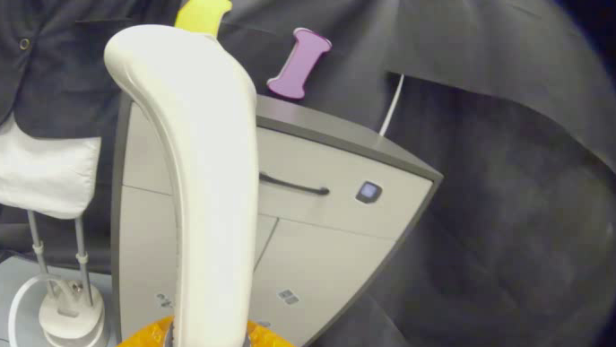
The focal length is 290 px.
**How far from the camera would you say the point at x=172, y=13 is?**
41.1 cm

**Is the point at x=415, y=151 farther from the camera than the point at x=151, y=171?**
yes

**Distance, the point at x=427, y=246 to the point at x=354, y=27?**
87.2 cm

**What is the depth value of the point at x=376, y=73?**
101.1 cm

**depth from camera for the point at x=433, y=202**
88.9 cm

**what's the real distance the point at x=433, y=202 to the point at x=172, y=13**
88.9 cm

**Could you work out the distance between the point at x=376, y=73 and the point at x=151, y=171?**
90.9 cm

